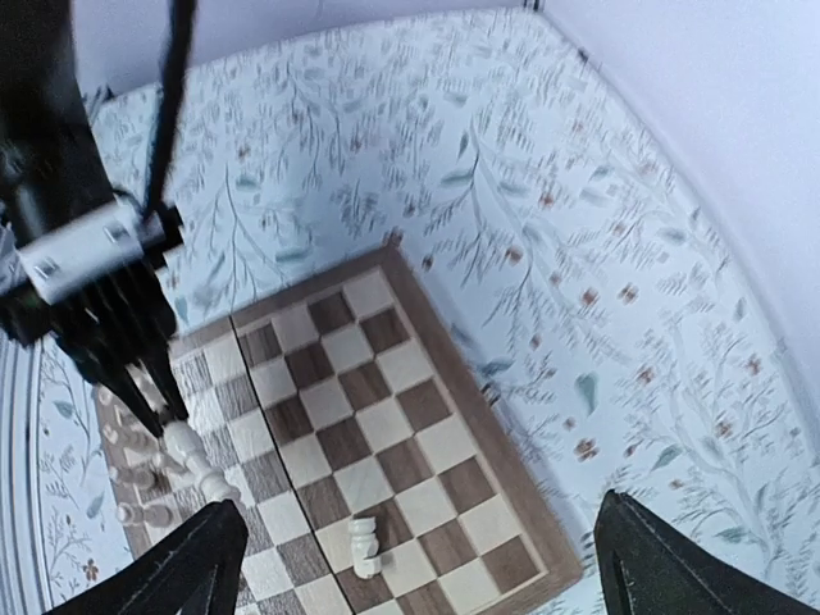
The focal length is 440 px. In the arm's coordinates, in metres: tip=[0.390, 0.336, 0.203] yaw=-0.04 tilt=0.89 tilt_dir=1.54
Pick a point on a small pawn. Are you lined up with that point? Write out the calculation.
Small pawn: at (155, 515)
Spot straight below the gripper: (421, 510)
Offset right in the picture ≈ -0.180 m
Offset up in the picture ≈ -0.016 m
Picture right, in the arm's axes = (cos(yaw), sin(yaw)) = (cos(-0.04), sin(-0.04)) = (0.999, -0.040)
Picture up, in the arm's axes = (-sin(yaw), cos(yaw)) = (0.040, 0.999)
Move = offset right × picture right + offset up × picture up = -0.180 × (0.999, -0.040) + (-0.016) × (0.040, 0.999) = (-0.180, -0.009) m
New position = tip + move = (0.390, 0.336) + (-0.180, -0.009) = (0.210, 0.327) m
Length of the move = √((-0.180)² + (-0.009)²) = 0.180 m
Lined up (within 0.02 m)? 0.180 ≥ 0.02, so no
